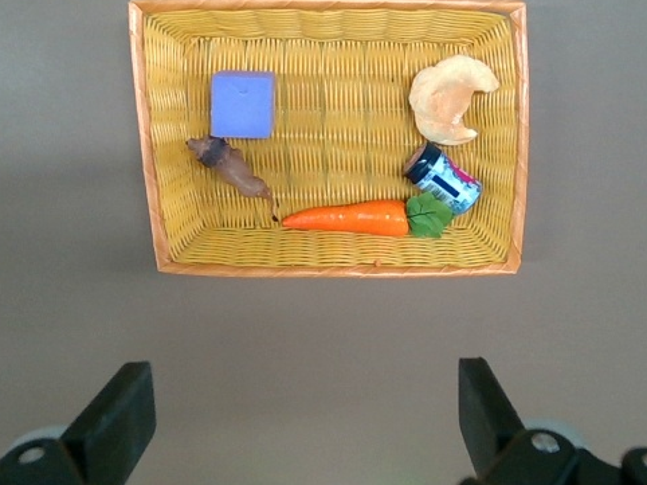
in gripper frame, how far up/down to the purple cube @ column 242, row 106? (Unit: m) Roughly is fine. up: 0.09
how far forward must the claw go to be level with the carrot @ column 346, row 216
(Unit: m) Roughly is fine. 0.41
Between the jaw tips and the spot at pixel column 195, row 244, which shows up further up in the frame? the spot at pixel column 195, row 244
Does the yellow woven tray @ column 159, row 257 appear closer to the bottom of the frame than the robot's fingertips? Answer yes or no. no
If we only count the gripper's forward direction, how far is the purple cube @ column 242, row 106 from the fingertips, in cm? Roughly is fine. 37
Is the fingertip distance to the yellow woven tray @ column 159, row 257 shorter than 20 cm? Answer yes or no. no
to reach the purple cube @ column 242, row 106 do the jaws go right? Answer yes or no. no
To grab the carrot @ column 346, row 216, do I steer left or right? right
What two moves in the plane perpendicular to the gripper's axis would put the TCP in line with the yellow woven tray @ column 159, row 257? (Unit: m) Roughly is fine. left: 0.18, down: 0.07
